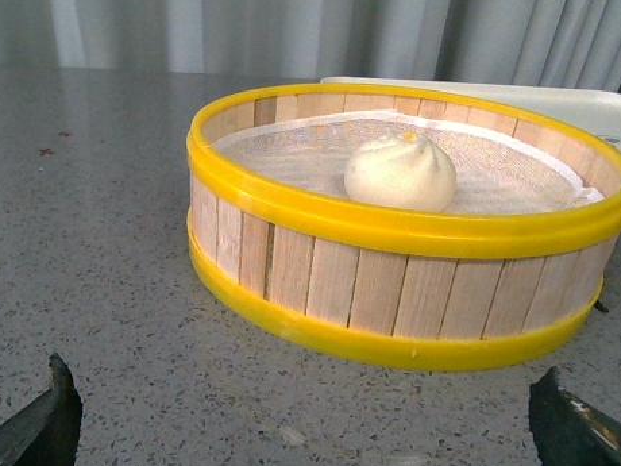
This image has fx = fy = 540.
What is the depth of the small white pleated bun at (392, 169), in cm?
27.0
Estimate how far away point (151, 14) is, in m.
0.703
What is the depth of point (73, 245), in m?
0.297
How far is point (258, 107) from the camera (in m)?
0.339
